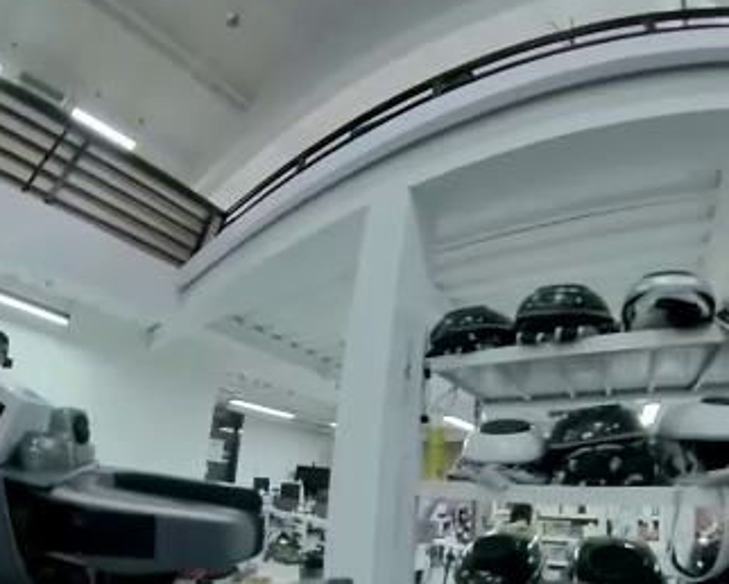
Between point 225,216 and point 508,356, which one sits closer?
point 508,356

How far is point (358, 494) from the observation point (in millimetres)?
938

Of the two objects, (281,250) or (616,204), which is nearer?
(616,204)

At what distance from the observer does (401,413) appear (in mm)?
1082

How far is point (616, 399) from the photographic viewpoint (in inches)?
43.71

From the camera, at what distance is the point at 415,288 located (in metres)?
1.354

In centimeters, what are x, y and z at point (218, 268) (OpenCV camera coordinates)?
(-110.0, -21.2, 268.9)

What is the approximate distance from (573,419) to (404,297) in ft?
2.398

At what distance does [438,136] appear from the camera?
1.592 meters

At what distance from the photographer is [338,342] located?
11.913 feet

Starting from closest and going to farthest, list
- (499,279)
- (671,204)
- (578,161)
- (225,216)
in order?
(578,161), (671,204), (499,279), (225,216)

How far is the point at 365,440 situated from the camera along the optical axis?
102.1 cm

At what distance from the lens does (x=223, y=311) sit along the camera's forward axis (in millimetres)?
2796

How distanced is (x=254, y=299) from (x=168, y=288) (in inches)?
42.96

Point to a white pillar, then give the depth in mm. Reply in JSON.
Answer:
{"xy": [376, 438], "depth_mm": 997}

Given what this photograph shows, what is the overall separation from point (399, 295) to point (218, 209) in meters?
3.159

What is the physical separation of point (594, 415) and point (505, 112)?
4.207 feet

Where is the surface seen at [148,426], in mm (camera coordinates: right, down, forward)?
(-2493, 1314, 3489)
